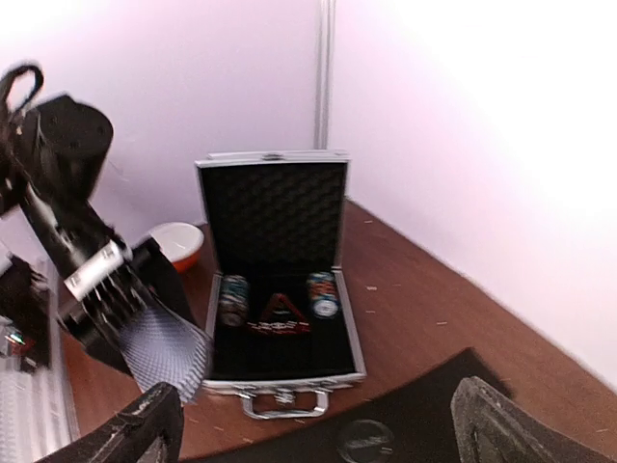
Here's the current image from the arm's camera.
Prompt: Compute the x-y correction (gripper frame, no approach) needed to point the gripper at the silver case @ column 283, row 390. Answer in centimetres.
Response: 3.7 centimetres to the left and 24.4 centimetres down

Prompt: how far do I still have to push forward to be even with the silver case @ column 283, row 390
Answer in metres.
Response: 0.201 metres

